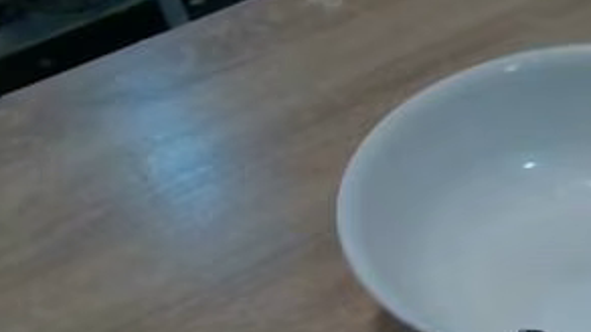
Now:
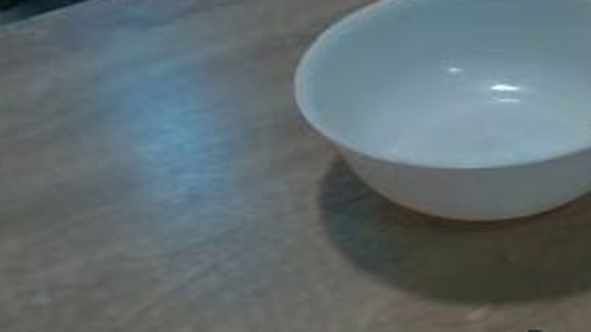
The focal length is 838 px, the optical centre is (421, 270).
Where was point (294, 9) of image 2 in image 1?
[310, 72]
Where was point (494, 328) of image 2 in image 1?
out of view
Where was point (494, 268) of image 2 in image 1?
out of view
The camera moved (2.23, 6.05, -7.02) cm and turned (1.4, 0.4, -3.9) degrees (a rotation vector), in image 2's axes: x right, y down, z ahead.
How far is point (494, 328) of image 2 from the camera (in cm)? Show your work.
In image 1: out of view, so can't triangulate
Estimated depth ≈ 27.0 cm
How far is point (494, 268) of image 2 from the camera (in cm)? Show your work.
In image 1: out of view, so can't triangulate
Estimated depth ≈ 29.2 cm
